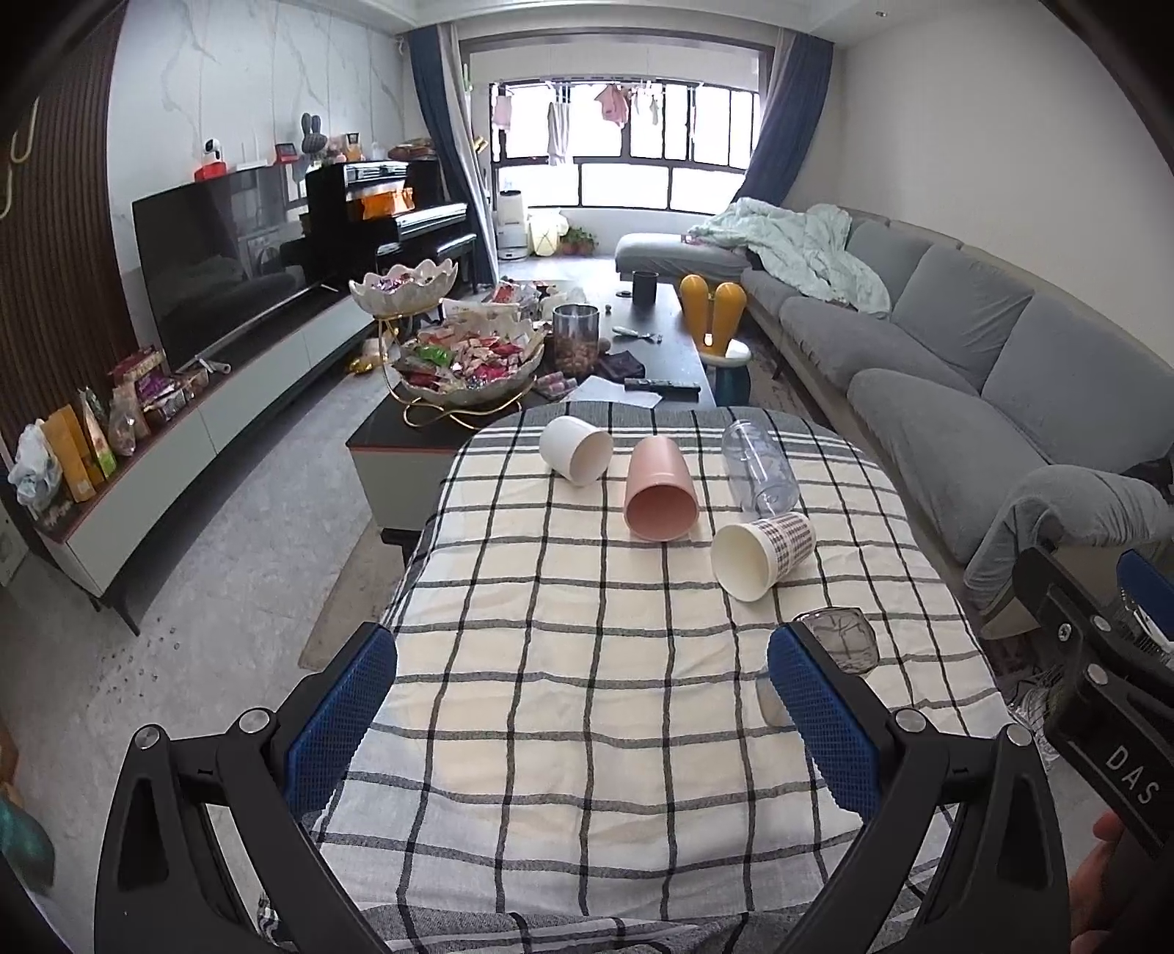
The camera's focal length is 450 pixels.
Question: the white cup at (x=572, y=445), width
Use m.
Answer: About 0.086m

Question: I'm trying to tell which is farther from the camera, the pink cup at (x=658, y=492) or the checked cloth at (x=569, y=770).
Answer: The pink cup

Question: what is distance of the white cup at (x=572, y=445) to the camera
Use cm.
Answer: About 48.9cm

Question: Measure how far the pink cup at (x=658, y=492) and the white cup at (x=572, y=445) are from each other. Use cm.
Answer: About 10.6cm

